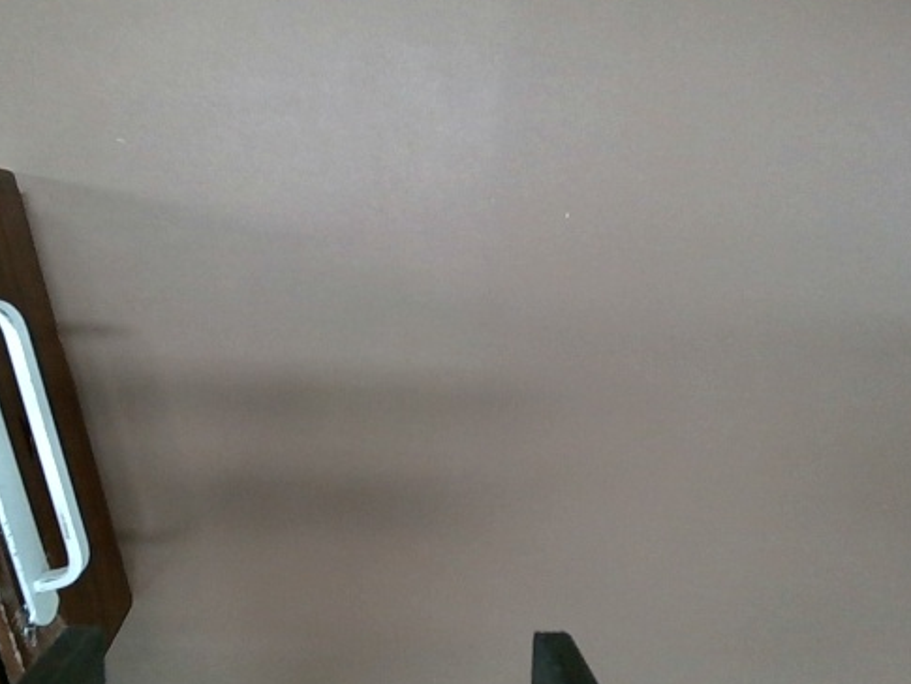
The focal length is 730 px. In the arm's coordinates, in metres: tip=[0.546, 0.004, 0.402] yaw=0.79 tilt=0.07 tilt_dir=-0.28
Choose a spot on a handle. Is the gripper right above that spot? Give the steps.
Handle: pixel (14, 457)
Where the gripper would land: (328, 321)
Error right in the picture ≈ -0.185 m
Error up in the picture ≈ -0.055 m
Picture right, in the arm's axes = (cos(yaw), sin(yaw)) = (cos(0.79), sin(0.79)) = (0.704, 0.710)
Picture up, in the arm's axes = (-sin(yaw), cos(yaw)) = (-0.710, 0.704)
Move = error right × picture right + error up × picture up = -0.185 × (0.704, 0.710) + (-0.055) × (-0.710, 0.704) = (-0.091, -0.170) m
New position = tip + move = (0.546, 0.004) + (-0.091, -0.170) = (0.455, -0.166) m
Distance to move = √((-0.091)² + (-0.170)²) = 0.193 m
Lined up (within 0.02 m)? 0.193 ≥ 0.02, so no
